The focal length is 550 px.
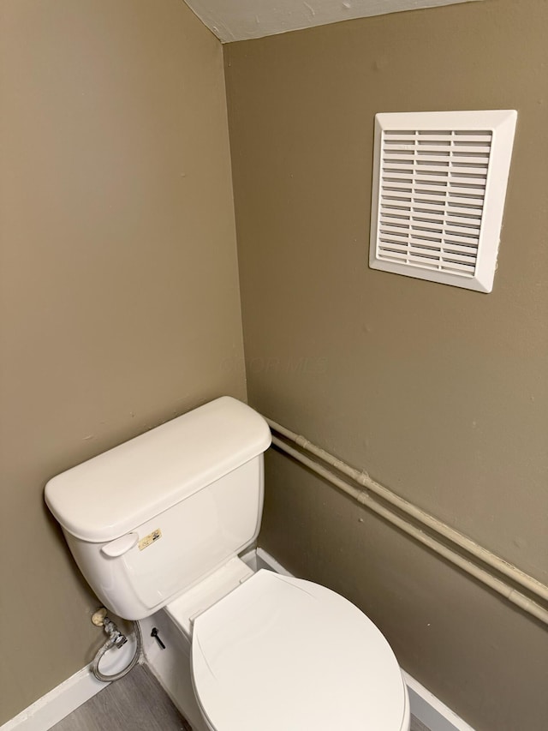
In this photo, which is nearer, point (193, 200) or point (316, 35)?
point (316, 35)

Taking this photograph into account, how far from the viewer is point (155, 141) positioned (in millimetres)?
1120

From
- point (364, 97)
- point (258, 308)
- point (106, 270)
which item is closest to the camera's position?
point (364, 97)

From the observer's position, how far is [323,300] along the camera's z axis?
1.18 meters

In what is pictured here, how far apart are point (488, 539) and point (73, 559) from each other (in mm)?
932

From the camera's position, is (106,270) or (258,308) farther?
(258,308)

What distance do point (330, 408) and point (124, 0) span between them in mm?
906

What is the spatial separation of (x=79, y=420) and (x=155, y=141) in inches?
23.9

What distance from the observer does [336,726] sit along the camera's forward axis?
3.17 feet

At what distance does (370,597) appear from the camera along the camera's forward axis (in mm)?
1394

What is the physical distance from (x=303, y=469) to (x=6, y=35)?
1.10 metres

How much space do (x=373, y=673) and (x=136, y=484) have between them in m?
0.59

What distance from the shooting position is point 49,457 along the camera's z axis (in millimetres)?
1168

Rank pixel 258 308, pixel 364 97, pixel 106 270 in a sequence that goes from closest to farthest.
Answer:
pixel 364 97 < pixel 106 270 < pixel 258 308

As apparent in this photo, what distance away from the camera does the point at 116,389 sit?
1.23 metres

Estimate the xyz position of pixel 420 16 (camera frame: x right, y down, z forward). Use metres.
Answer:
(0.22, -0.52, 0.82)

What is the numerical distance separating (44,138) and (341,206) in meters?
0.55

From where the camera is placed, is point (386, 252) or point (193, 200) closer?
point (386, 252)

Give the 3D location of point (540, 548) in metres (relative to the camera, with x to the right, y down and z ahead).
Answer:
(0.47, 0.32, 0.97)

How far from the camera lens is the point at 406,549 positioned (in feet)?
4.04

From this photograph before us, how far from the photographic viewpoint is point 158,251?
3.94 ft

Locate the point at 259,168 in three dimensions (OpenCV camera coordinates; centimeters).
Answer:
(-3, -43, 120)

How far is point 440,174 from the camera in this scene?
0.87m
